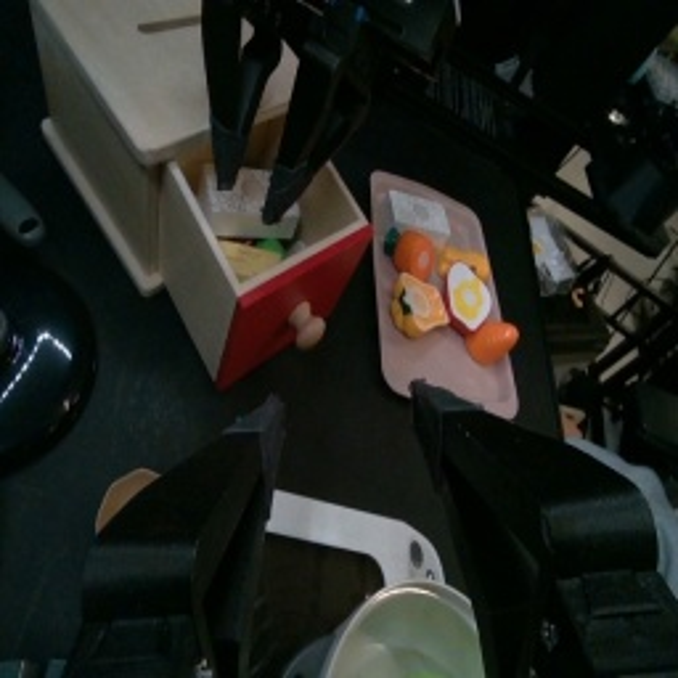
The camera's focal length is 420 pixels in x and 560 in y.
Q1. Can you tell how far the pale tan box near (146, 107) is from the camera? In inches, please. A rough figure will do.
A1. 10 inches

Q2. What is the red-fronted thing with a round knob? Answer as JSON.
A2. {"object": "drawer"}

Q3. Tell me how far into the scene the spot at pixel (194, 99) sits, measured from the camera. In inches, please. A rough figure will do.
A3. 10 inches

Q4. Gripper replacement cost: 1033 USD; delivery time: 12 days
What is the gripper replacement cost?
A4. The gripper replacement cost is 1033 USD.

Q5. Estimate how far the spot at pixel (181, 353) lies from the pale tan box near (146, 107) in the physical scene. In inches, please. A rough figure will do.
A5. 5 inches

Q6. Please compare the spot at pixel (438, 88) and the spot at pixel (189, 411) and say which is nearer to the camera.
A6. the spot at pixel (189, 411)

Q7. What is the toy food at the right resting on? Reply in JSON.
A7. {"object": "toy food", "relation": "on", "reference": "pink tray"}

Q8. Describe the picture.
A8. Black gripper fingers reach into the open red-fronted drawer of a wooden box, beside a pink tray of toy food on a dark surface.

